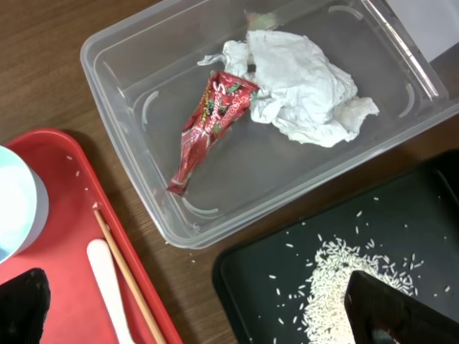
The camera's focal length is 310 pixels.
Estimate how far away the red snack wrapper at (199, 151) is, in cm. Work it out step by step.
True size ≈ 13.2 cm
Opposite edges: (178, 193), (237, 77)
Size in the image = √((237 − 178)² + (193 − 77)²) = 130 px
Depth = focal length × true size ÷ size in the image = 310 × 13.2 ÷ 130 = 31.5 cm
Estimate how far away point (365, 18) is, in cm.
34.9
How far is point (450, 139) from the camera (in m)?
0.322
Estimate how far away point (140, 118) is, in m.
0.337
